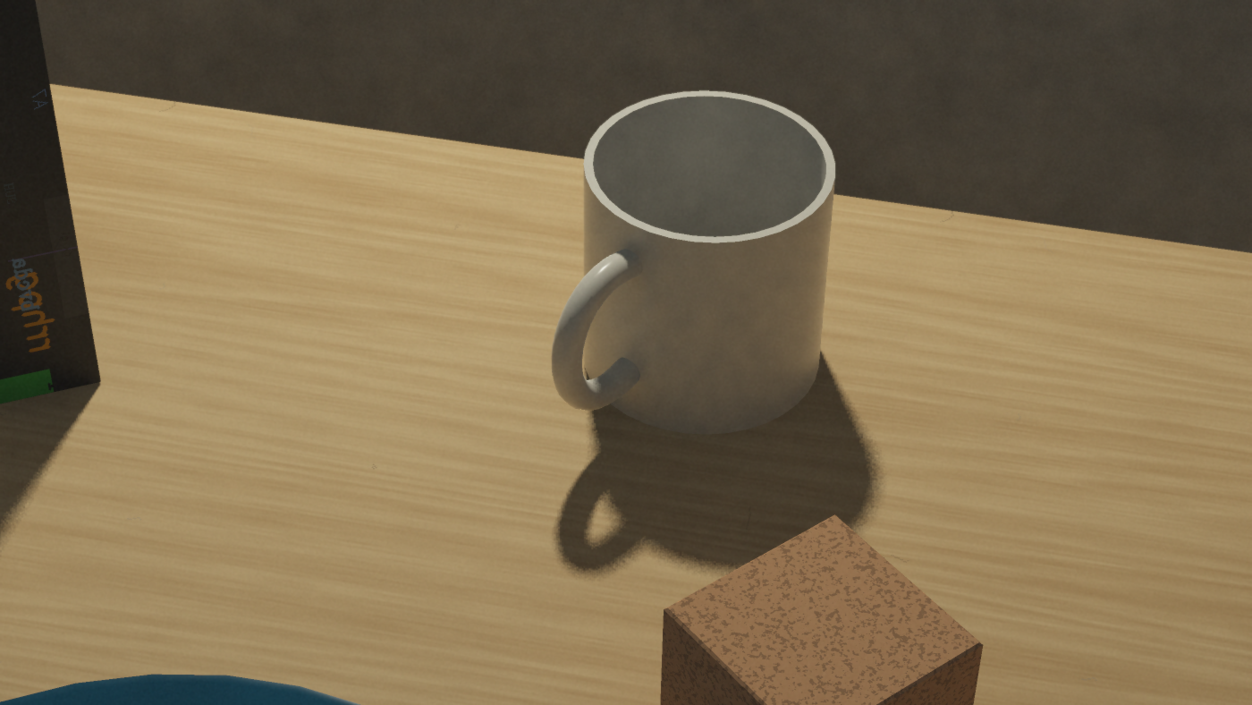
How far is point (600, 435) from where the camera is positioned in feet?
2.702

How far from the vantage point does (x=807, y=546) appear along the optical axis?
2.237ft

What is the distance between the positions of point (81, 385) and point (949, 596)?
0.992 feet

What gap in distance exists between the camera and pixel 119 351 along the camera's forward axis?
0.852 metres

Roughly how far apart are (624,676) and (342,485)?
0.123m

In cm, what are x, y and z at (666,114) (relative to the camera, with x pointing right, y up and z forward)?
(1.4, 8.1, 83.1)

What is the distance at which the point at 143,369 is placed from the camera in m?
0.845

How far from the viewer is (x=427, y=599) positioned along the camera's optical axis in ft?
2.513

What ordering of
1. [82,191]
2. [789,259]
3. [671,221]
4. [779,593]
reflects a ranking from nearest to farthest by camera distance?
[779,593] < [789,259] < [671,221] < [82,191]

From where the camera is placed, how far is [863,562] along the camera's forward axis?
0.677 meters

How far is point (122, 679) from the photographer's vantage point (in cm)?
70.9

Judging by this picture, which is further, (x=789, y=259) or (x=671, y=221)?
(x=671, y=221)

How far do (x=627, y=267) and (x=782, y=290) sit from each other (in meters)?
0.052

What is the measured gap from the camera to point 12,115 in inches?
29.92

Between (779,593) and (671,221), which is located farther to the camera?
(671,221)

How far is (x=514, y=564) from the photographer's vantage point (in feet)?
2.552

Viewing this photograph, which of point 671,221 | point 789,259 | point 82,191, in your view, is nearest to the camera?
point 789,259

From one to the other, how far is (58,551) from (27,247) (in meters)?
0.099

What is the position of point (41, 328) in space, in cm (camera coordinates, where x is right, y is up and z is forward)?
(-19.5, 0.8, 81.6)

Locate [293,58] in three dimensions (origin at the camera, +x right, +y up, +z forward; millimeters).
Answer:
(-175, 155, 1294)

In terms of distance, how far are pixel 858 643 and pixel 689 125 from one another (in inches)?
9.56

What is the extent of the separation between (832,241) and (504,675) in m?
0.240

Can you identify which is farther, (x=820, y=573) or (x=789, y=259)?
(x=789, y=259)
